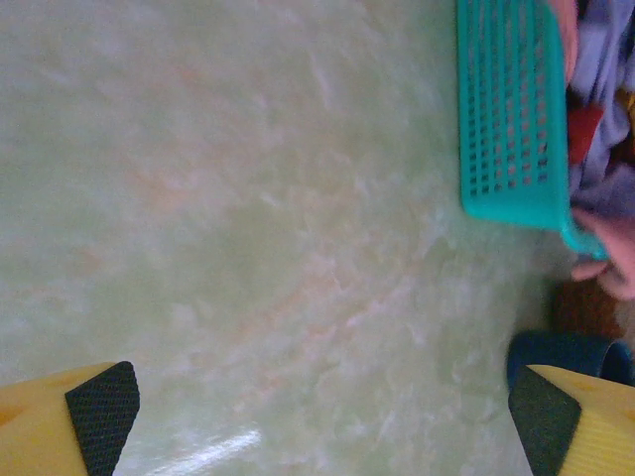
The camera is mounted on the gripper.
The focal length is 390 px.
Which side should I shove the dark cup from, left or right, so it slides out of the frame across the closer side edge?
=> Left
Suppose the right side of the image were blacked out. Would the dark cup be hidden?
=> Yes
